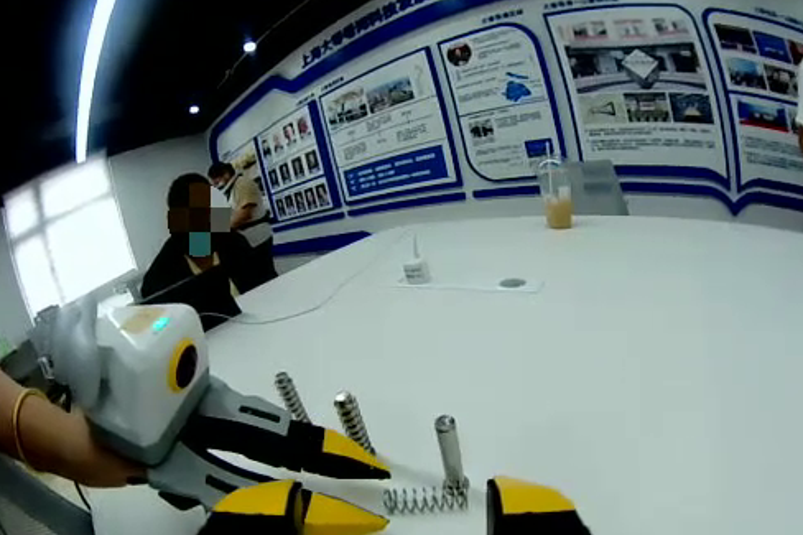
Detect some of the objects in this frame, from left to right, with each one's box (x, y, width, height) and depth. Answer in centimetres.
- metal spring: [275, 372, 36, 51], 27.2 cm
- metal spring: [334, 392, 41, 62], 22.5 cm
- metal spring: [382, 479, 87, 36], 19.4 cm
- small white bottle: [403, 235, 28, 50], 58.3 cm
- gray chair: [566, 160, 64, 56], 142.0 cm

